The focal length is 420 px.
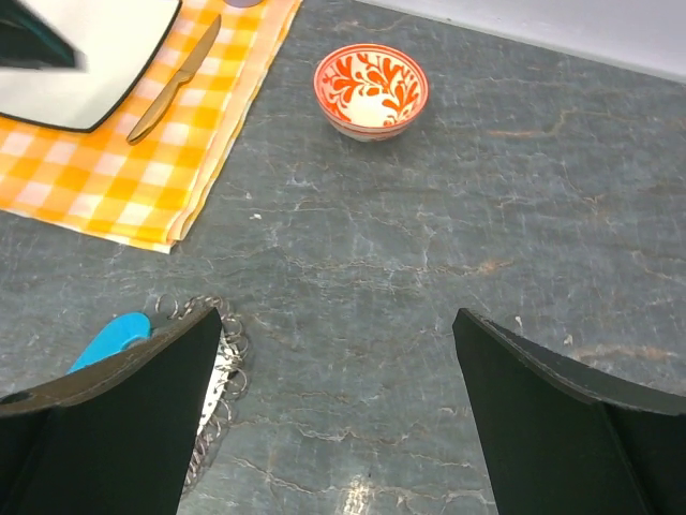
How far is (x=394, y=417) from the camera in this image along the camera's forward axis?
345 millimetres

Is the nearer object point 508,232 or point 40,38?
point 40,38

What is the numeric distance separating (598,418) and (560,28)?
624 mm

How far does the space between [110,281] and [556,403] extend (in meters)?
0.390

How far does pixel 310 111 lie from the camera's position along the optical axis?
47.2cm

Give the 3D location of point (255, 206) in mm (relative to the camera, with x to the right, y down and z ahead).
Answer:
(-85, -52, 418)

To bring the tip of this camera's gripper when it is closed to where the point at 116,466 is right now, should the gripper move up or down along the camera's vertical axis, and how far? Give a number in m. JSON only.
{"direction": "down", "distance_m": 0.020}

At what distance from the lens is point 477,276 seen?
0.401m

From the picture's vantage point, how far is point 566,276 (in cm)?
40.6

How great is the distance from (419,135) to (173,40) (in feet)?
1.039

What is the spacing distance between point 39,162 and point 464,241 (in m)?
0.433

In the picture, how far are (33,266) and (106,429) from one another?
0.385 m

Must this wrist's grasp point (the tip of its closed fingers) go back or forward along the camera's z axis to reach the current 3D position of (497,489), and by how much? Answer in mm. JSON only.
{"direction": "back", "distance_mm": 38}

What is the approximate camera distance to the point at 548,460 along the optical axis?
3.30 inches

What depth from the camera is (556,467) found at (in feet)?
0.264

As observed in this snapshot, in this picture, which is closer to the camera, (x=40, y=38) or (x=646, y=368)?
(x=40, y=38)

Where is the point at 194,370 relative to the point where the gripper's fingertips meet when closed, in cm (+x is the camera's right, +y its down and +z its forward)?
(-4.2, 1.3, -2.5)

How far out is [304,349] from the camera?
1.193ft

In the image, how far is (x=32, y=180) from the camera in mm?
408

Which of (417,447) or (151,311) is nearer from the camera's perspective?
(417,447)

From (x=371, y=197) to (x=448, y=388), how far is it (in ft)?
0.648

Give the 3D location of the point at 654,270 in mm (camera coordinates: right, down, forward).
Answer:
(313, 12, 414)

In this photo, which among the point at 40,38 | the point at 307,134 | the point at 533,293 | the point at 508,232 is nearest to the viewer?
the point at 40,38

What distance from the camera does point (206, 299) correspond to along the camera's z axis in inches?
14.82

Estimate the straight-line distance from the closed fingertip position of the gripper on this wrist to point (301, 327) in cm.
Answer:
22.8

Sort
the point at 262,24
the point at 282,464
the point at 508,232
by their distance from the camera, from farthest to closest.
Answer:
the point at 262,24 > the point at 508,232 > the point at 282,464

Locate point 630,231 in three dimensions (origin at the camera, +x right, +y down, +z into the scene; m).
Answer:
(0.302, -0.028, 0.432)
